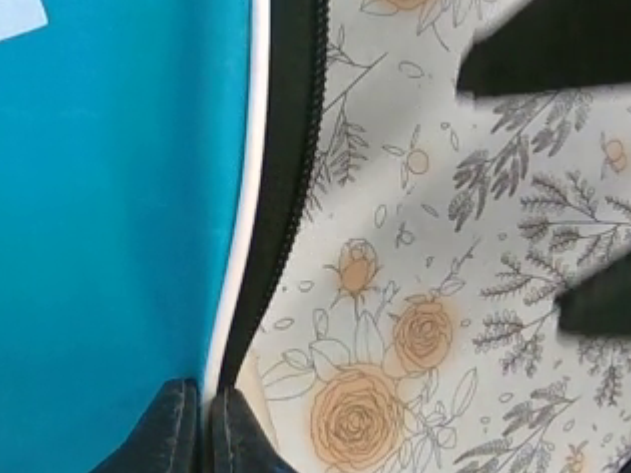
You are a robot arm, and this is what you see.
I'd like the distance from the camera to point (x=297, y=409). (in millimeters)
It's about 276 mm away.

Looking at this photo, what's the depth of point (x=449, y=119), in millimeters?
309 mm or so.

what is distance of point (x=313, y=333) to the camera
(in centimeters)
28.0 cm or so.

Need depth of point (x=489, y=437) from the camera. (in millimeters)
Around 318 mm.

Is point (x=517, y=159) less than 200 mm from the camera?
No.

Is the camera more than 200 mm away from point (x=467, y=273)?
Yes.

